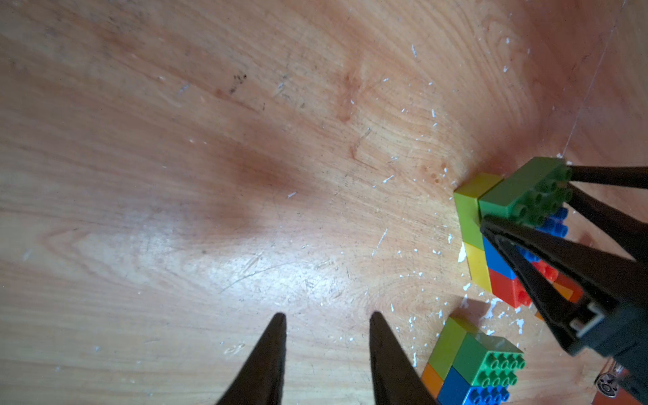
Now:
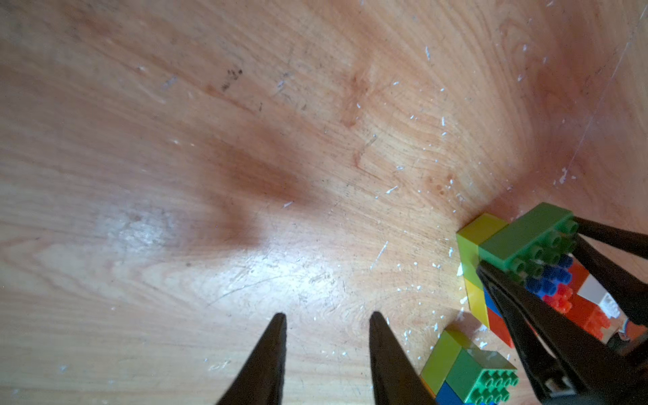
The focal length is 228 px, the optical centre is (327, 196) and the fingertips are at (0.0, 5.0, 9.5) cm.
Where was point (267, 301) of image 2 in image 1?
[276, 287]
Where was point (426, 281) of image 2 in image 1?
[427, 267]
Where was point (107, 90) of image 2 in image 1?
[132, 98]
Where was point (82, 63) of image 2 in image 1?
[112, 76]
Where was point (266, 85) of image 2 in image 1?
[268, 87]
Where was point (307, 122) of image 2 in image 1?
[306, 118]
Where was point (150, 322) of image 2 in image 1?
[172, 306]
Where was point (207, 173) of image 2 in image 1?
[218, 168]
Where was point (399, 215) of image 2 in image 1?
[396, 203]
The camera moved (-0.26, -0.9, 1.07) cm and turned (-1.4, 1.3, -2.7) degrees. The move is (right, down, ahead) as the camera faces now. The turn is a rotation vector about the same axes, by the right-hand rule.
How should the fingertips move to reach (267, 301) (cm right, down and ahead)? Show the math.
Same point in image 1: (276, 287)
Lens distortion: small
Without the rotation = (276, 287) rotated by (1.4, -1.3, 2.7) degrees = (267, 278)
Disparity in y = 278 - 301 = -23 px
Pixels from centre = 278 - 196 = 82 px
Depth = (focal length × move down - pixels from centre × move ahead) / disparity = (228 × (-0.9) - 82 × 1.07) / (-23) = (-205.2 - 87.74) / (-23) = -292.94 / (-23) = 12.7 cm
Right of the camera ≈ -3.3 cm
Down from the camera ≈ 5.5 cm
Offset = (right, down, depth) - fingertips = (-3.3, 5.5, 12.7) - (0.0, 5.0, 9.5) = (-3.3, 0.5, 3.2) cm
Between the fingers? no
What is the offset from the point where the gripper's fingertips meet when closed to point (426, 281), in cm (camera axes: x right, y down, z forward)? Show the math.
Same point in image 1: (427, 267)
Lens distortion: small
Without the rotation = (427, 267) rotated by (1.4, -1.3, 2.7) degrees = (417, 265)
Disparity in y = 265 - 281 = -16 px
Pixels from centre = 265 - 196 = 69 px
Depth = (focal length × move down - pixels from centre × move ahead) / disparity = (228 × (-0.9) - 69 × 1.07) / (-16) = (-205.2 - 73.83) / (-16) = -279.03 / (-16) = 17.4 cm
Right of the camera ≈ 7.6 cm
Down from the camera ≈ 6.1 cm
Offset = (right, down, depth) - fingertips = (7.6, 6.1, 17.4) - (0.0, 5.0, 9.5) = (7.6, 1.1, 7.9) cm
Between the fingers? no
